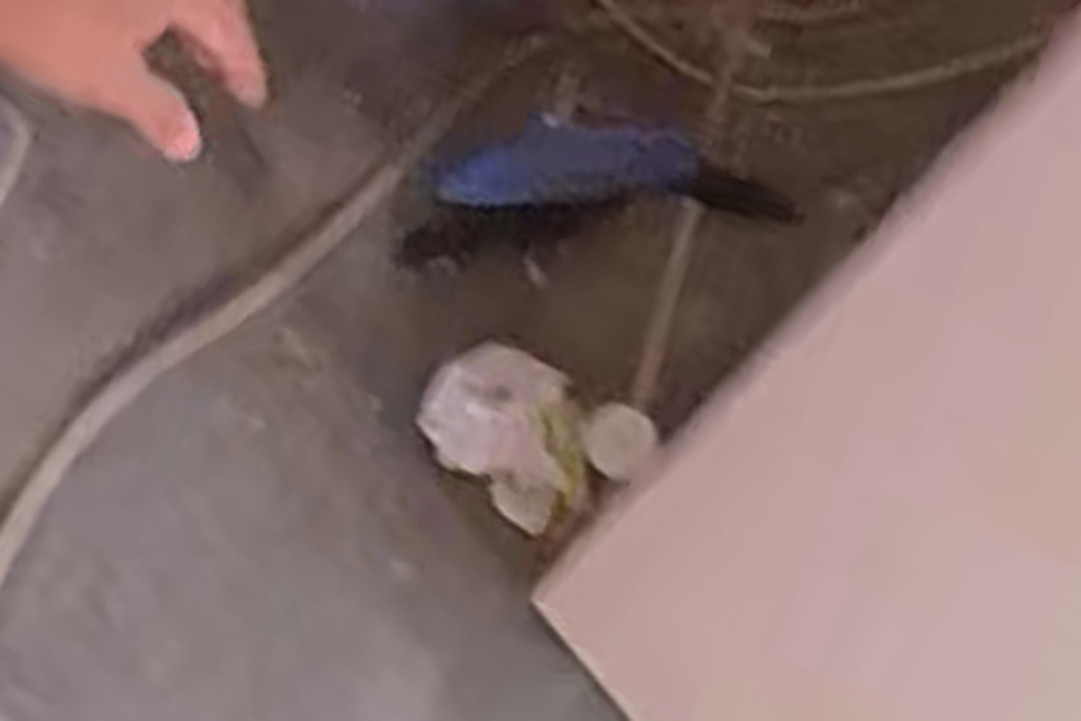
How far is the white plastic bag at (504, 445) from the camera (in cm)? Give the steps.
Endpoints: (436, 369), (586, 493)
Actual size ~ 15.9 cm
Size in the image = sqrt((586 - 436)**2 + (493 - 369)**2) = 195 px
Focal length ~ 1790 px
Distance from the camera = focal length * actual size / size in the image = 1790 * 15.9 / 195 = 146.0 cm
